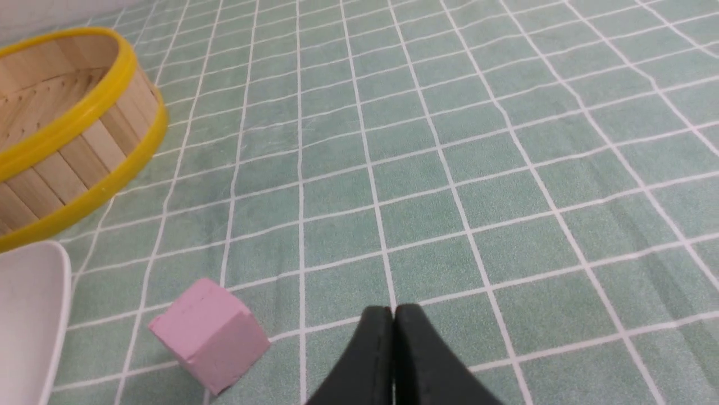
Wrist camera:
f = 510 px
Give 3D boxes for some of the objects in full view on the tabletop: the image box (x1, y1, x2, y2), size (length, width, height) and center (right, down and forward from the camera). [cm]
- pink cube: [149, 278, 270, 395], [3.6, 3.6, 3.8], [-7.2, 6.8, 25.5] cm

